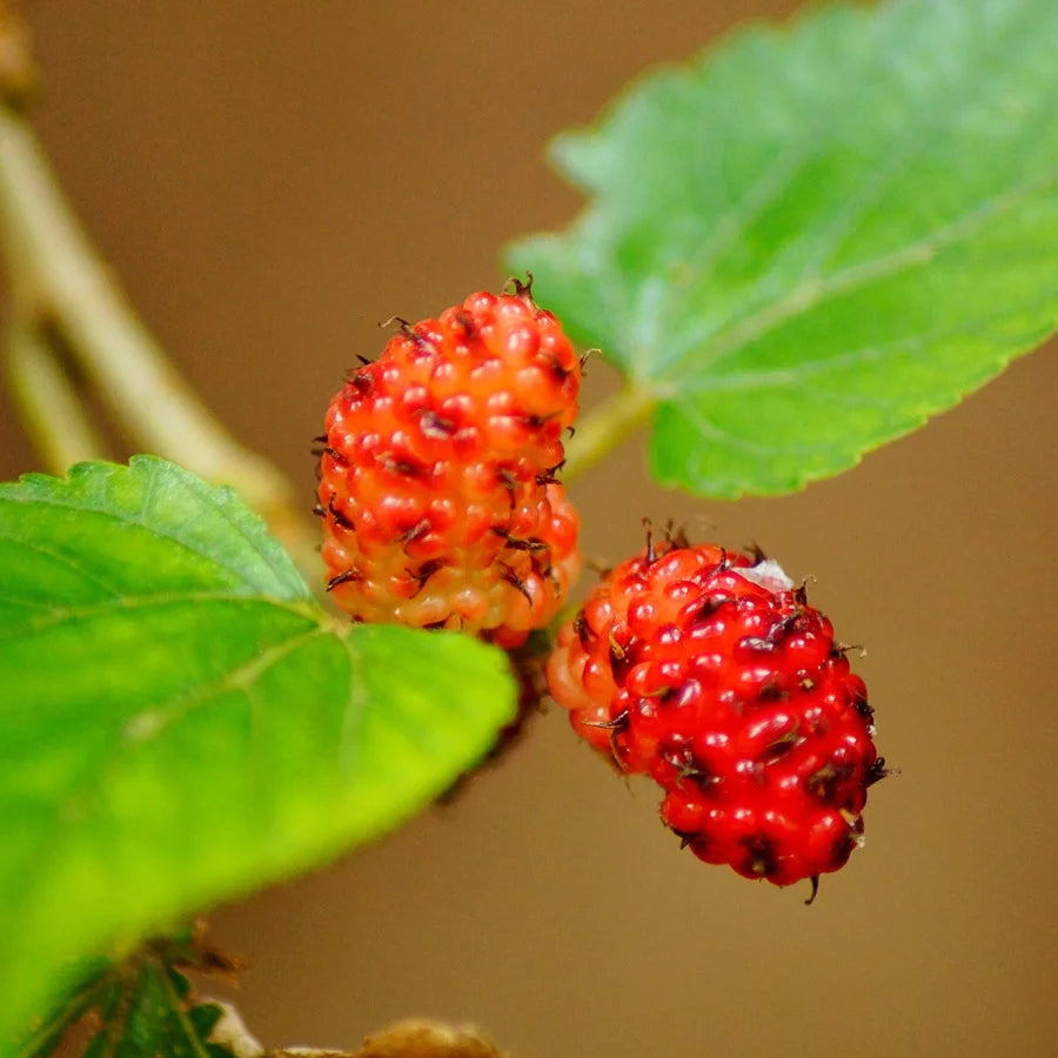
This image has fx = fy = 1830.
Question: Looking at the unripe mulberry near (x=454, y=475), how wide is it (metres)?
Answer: Approx. 0.012 m.

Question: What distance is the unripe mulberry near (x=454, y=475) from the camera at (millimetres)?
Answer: Approx. 87 mm.

